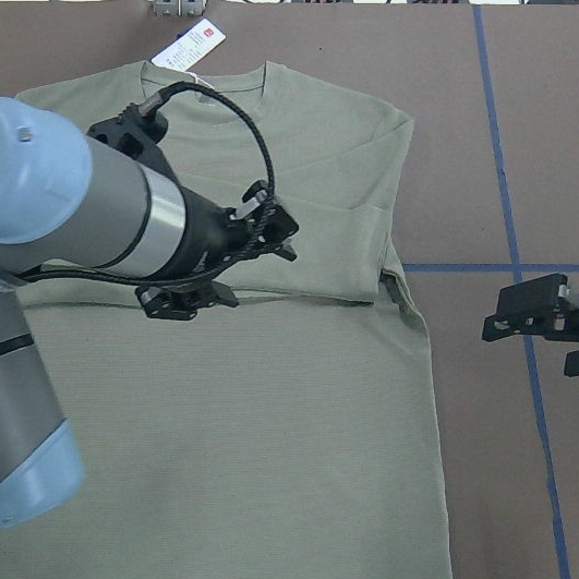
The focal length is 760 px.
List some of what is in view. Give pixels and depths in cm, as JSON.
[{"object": "white paper hang tag", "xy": [197, 40], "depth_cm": 101.7}]
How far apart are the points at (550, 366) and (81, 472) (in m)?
0.595
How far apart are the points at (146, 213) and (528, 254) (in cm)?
60.6
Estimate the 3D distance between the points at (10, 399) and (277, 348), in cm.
43.8
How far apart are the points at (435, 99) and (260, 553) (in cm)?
62.3
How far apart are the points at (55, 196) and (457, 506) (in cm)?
57.5
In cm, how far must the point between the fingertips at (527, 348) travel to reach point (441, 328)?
20.3
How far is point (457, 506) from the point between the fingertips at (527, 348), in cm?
20.6
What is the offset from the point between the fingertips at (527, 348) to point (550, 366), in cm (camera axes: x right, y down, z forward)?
10.5, 1.8, 18.3
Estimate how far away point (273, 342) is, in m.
0.863
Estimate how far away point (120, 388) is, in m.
0.844
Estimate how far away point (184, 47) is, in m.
1.009
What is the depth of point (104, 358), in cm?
85.6
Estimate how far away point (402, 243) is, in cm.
91.6
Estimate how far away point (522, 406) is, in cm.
84.5
